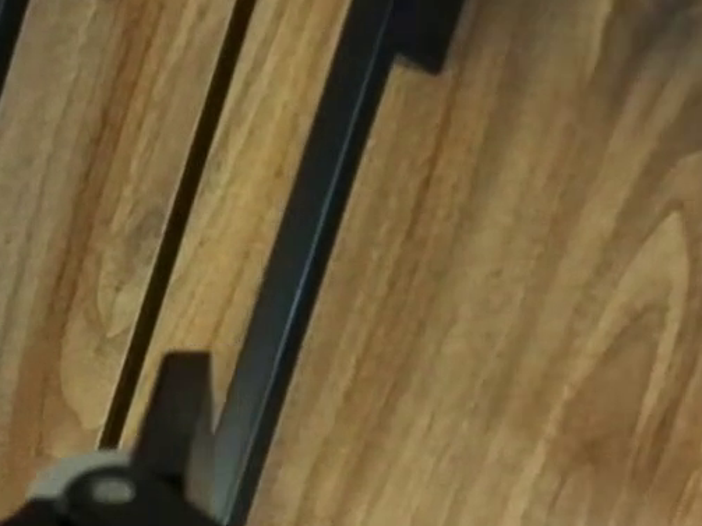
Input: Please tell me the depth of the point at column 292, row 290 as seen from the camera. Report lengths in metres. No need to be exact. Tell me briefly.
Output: In this image, the depth of the point at column 292, row 290 is roughly 0.21m.
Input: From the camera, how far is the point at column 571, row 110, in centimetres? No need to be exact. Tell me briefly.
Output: From the lens, the point at column 571, row 110 is about 23cm away.
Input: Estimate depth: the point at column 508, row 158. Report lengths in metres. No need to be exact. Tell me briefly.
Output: From the viewpoint of this photo, the point at column 508, row 158 is 0.23m away.
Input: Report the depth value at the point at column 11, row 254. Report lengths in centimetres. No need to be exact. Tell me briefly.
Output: Looking through the camera, the point at column 11, row 254 is about 29cm away.
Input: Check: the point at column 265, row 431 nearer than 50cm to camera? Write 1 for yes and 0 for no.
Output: 1
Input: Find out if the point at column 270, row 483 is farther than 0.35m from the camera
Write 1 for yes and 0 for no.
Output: 0
